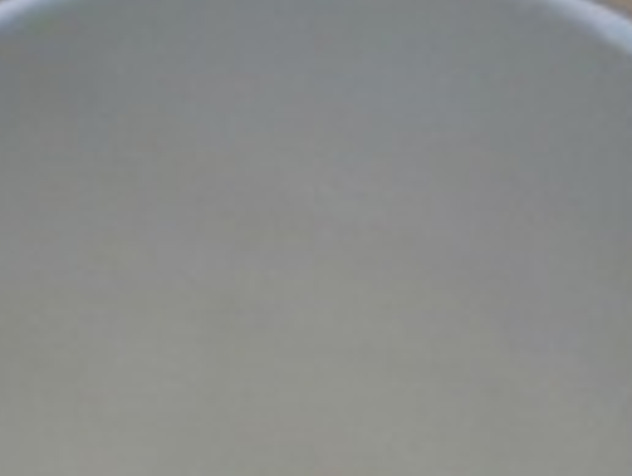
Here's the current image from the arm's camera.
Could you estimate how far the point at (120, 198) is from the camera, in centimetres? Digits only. 9
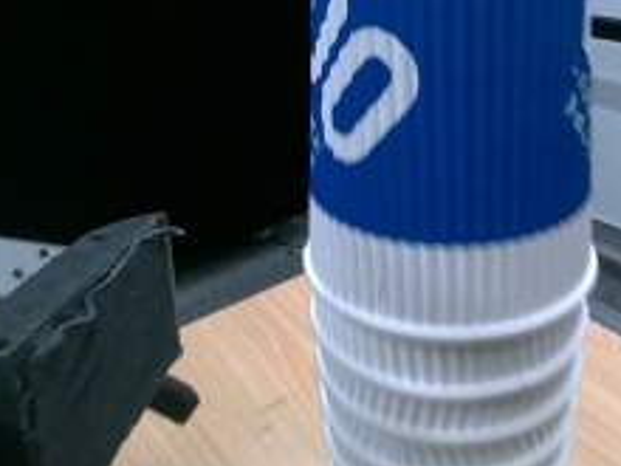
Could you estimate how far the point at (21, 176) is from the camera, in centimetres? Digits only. 117
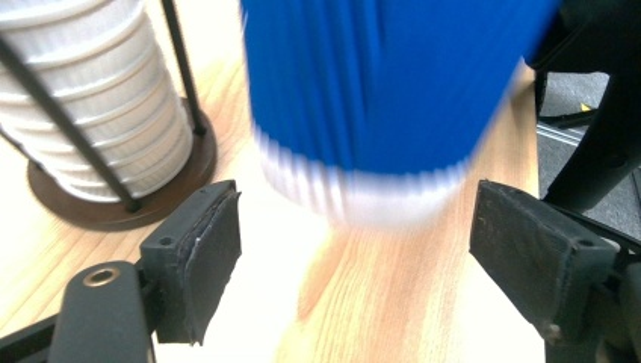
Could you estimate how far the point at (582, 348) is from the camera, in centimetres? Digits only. 7
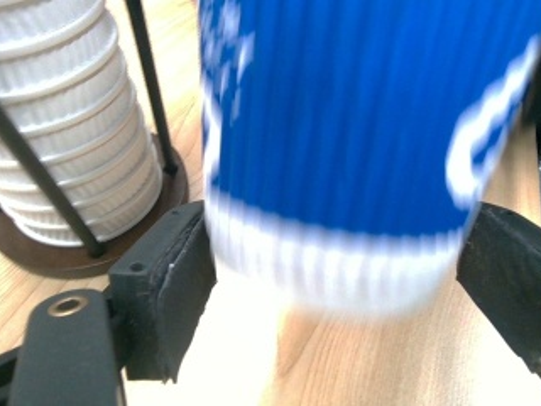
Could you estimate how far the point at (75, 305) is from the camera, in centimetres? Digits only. 7
